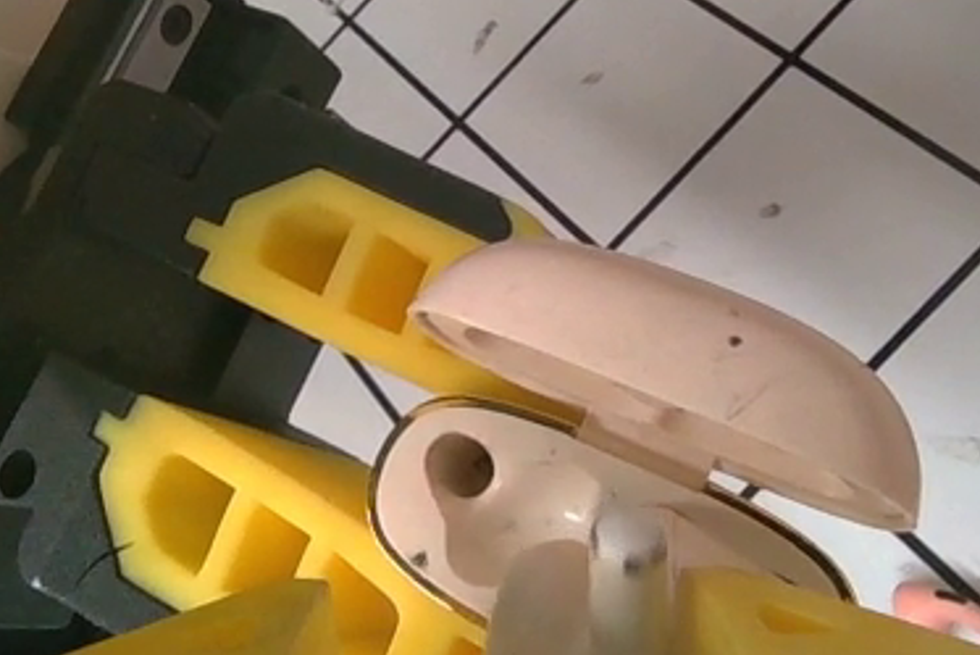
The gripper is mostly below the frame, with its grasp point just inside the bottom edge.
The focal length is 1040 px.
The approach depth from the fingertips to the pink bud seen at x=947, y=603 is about 13.8 centimetres.
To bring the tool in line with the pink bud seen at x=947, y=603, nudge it right.
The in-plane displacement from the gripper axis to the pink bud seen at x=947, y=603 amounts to 12.3 centimetres to the right and 13.8 centimetres down.
